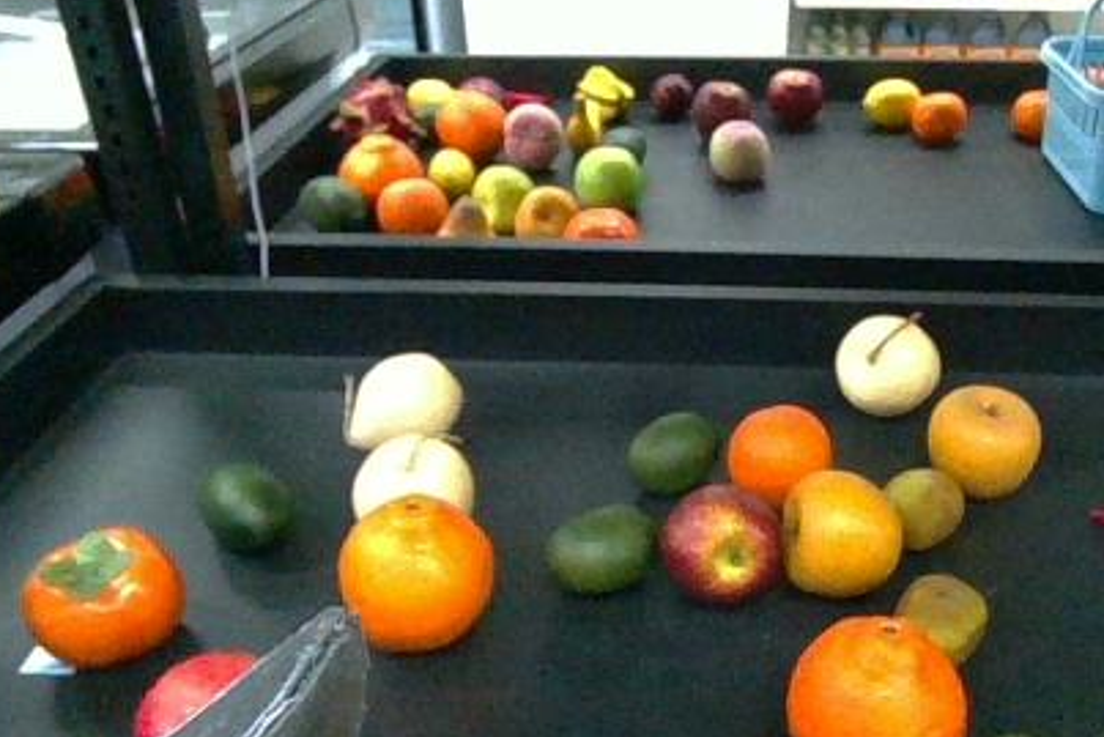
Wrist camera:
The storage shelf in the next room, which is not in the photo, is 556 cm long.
Tell me if the golden apple at (984,442) is wider than 0.056 metres. Write 1 for yes and 0 for no.
1
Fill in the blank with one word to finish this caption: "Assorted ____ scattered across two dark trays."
Fruit
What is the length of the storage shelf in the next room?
556 cm
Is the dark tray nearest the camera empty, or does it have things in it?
It has several pieces of fruit in it.
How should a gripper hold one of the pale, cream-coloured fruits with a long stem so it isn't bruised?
Gently, around its sides
closer one? the big orange at (877,705) / the lemon at (845,532)
the big orange
